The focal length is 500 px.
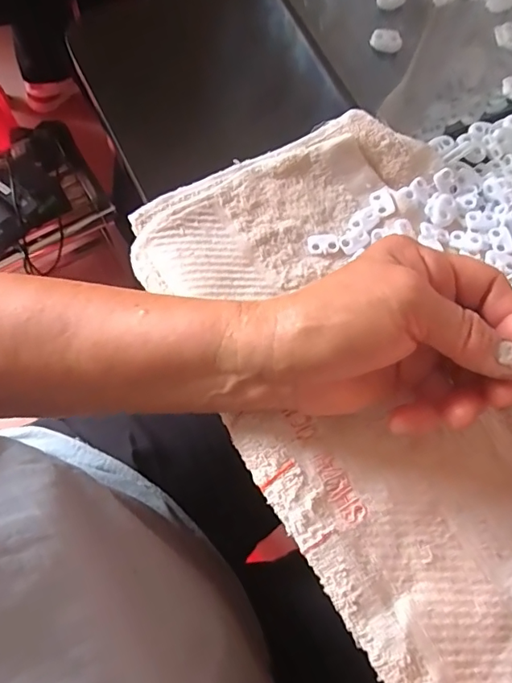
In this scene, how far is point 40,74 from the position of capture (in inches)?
46.12

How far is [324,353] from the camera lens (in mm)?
215

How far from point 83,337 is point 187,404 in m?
0.062

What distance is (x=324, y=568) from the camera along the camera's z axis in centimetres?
24.0

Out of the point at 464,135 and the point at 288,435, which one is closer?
the point at 288,435

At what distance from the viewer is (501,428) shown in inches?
10.67

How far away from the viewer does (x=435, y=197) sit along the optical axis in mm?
310

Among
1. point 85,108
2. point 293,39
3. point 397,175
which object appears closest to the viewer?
point 397,175

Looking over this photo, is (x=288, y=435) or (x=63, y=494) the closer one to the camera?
(x=63, y=494)

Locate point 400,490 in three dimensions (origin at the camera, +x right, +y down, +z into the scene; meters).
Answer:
(0.074, 0.076, 0.258)

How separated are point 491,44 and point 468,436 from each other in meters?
0.290

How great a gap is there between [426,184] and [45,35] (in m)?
1.057

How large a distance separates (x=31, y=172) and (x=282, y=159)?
679 millimetres

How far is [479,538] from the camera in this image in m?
0.251

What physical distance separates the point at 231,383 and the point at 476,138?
0.801ft

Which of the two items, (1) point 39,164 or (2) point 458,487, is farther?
(1) point 39,164

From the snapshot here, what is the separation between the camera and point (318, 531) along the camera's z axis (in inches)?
9.60

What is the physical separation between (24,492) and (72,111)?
1.281 metres

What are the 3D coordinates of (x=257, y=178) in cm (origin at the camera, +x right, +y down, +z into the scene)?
(0.1, -10.2, 31.4)

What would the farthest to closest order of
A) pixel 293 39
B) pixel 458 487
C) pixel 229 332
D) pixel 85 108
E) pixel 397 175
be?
1. pixel 85 108
2. pixel 293 39
3. pixel 397 175
4. pixel 458 487
5. pixel 229 332

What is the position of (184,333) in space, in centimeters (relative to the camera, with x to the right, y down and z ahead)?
(-3.3, -0.4, 23.5)

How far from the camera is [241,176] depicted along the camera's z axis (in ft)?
1.030

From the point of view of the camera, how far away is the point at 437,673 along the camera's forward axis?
22.7cm
